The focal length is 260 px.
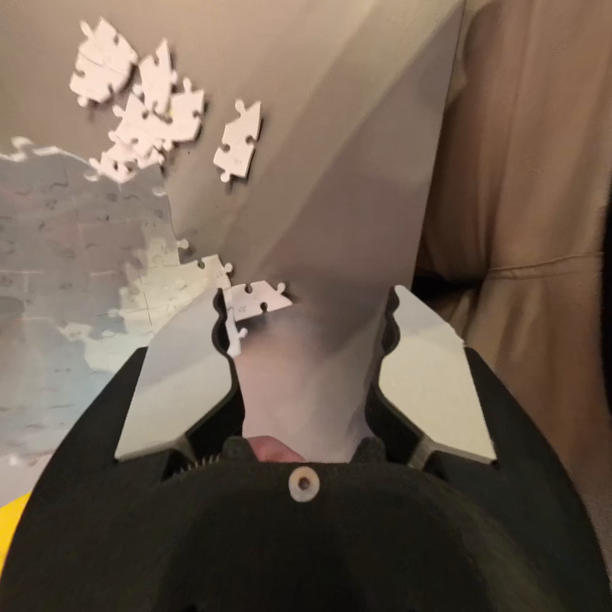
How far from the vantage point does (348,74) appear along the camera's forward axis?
136 millimetres

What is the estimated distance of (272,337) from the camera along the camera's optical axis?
0.169 metres

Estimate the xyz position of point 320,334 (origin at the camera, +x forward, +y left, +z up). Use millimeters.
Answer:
(161, -9, -18)

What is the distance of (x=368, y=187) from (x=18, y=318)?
0.550ft

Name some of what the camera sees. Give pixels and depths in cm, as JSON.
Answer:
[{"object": "table", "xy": [306, 166], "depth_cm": 14.7}]

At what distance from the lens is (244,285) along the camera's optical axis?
0.548 feet

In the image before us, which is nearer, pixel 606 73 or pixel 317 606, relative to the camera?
pixel 317 606

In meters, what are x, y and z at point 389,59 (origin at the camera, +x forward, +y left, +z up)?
(0.130, -0.042, 0.125)

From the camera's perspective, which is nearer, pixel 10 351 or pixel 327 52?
pixel 10 351

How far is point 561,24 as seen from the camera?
125 mm

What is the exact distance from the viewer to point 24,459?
92mm

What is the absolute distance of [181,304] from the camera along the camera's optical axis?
161 millimetres

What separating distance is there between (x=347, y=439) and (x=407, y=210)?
143 mm

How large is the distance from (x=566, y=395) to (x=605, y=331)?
3.6cm

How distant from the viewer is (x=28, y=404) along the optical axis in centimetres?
9.5

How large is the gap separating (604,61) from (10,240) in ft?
0.873

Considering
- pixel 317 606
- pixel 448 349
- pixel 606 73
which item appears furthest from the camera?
pixel 606 73

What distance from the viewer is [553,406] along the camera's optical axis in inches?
5.30
